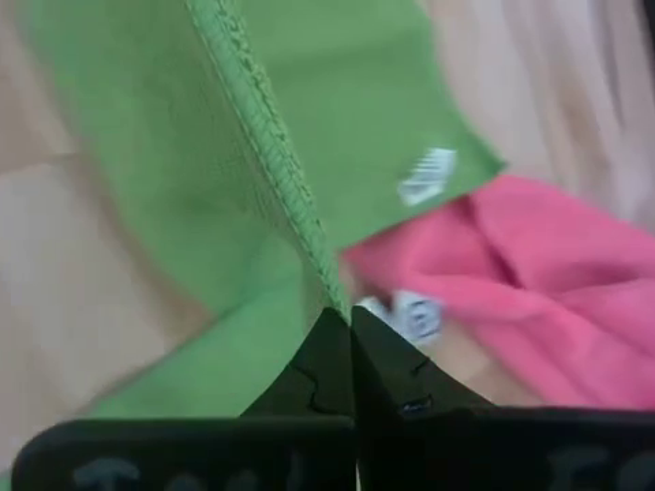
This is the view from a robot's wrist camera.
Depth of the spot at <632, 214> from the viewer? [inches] 12.1
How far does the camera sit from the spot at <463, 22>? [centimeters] 24.5
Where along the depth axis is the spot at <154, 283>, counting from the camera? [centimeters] 18.4
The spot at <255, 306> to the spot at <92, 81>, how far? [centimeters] 11.7
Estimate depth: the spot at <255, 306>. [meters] 0.201
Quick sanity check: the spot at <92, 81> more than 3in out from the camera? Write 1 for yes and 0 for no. 1
